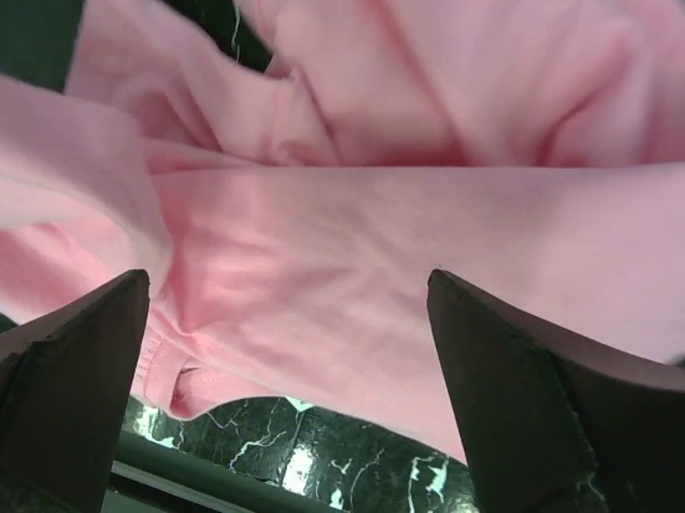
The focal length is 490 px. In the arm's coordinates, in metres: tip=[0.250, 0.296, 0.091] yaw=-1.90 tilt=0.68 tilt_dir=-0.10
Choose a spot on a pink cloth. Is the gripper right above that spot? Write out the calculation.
Pink cloth: at (515, 44)
Going straight down, the gripper lands at: (312, 238)
Gap right in the picture ≈ 0.079 m
Gap up in the picture ≈ 0.078 m
Picture right, in the arm's axes = (cos(yaw), sin(yaw)) = (cos(-1.90), sin(-1.90)) = (-0.323, -0.946)
Picture up, in the arm's axes = (-sin(yaw), cos(yaw)) = (0.946, -0.323)
Move = gap right · picture right + gap up · picture up = 0.079 · (-0.323, -0.946) + 0.078 · (0.946, -0.323) = (0.048, -0.100) m
Target = tip + move = (0.250, 0.296) + (0.048, -0.100) = (0.298, 0.196) m
Distance to move = √(0.048² + (-0.100)²) = 0.111 m
Lined up (within 0.02 m)? 0.111 ≥ 0.02, so no
